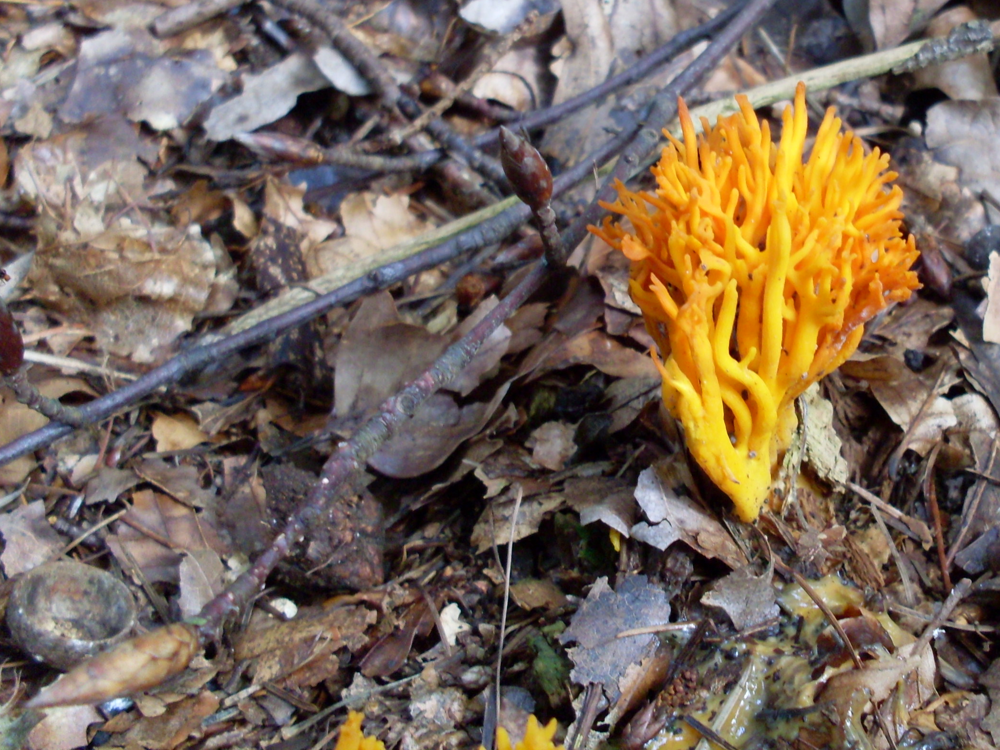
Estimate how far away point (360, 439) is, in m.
0.24
